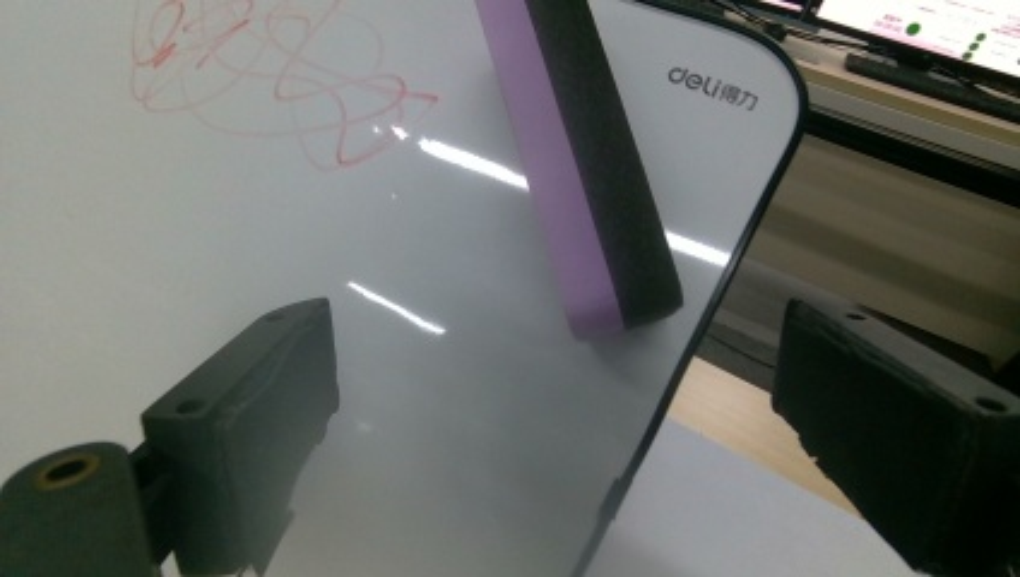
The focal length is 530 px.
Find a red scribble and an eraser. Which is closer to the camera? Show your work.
Red scribble: at (232, 66), depth ≈ 21.8 cm
Eraser: at (617, 282), depth ≈ 12.3 cm
Comparison: 12.3 < 21.8
Closer to the camera: eraser
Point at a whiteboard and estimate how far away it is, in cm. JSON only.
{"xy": [256, 164], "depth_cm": 20.9}
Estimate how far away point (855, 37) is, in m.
1.299
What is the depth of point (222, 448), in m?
0.062
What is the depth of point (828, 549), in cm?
31.0
